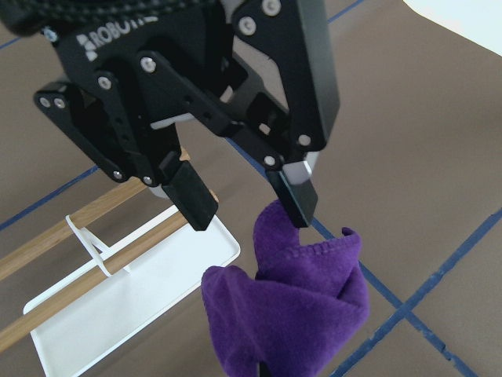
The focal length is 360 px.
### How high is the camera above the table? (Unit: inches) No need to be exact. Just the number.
16

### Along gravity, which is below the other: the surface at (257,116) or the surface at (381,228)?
surface at (381,228)

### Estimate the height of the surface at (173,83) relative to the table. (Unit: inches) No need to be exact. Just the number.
13

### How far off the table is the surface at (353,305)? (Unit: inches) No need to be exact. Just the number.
10

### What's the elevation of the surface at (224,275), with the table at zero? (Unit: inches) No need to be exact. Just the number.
9

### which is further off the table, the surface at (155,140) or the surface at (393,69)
surface at (155,140)

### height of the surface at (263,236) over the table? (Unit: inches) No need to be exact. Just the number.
10

